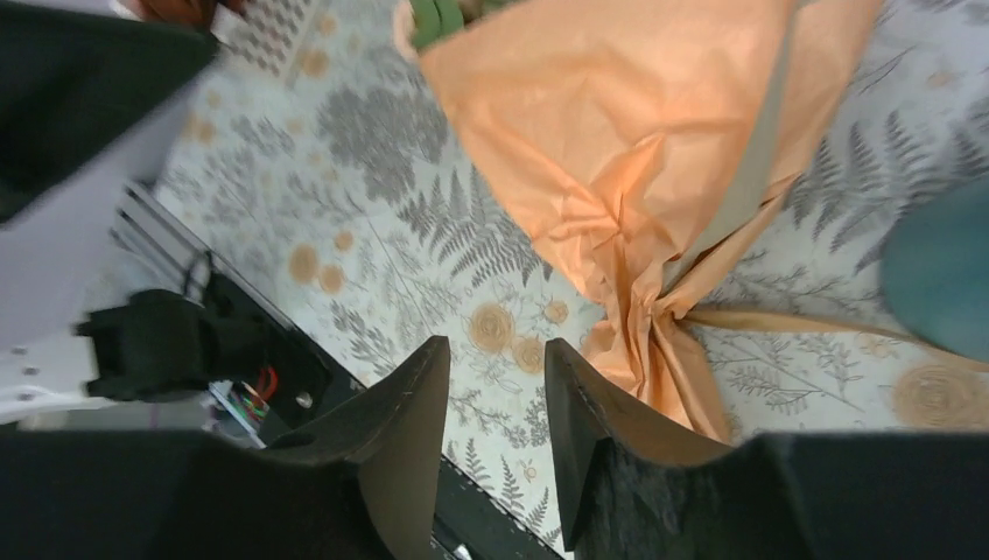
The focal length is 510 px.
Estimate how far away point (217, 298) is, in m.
0.54
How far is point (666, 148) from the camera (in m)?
0.29
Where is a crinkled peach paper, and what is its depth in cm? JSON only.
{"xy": [640, 110], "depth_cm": 30.1}
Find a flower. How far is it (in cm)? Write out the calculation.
Location: (492, 326)
Edges: (474, 312), (507, 345)
Apparent size = sqrt((507 - 474)^2 + (345 - 312)^2) = 47 px
Actual size ≈ 3.9 cm
Distance = focal length * actual size / apparent size = 510 * 3.9 / 47 = 42.3 cm
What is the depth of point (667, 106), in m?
0.29
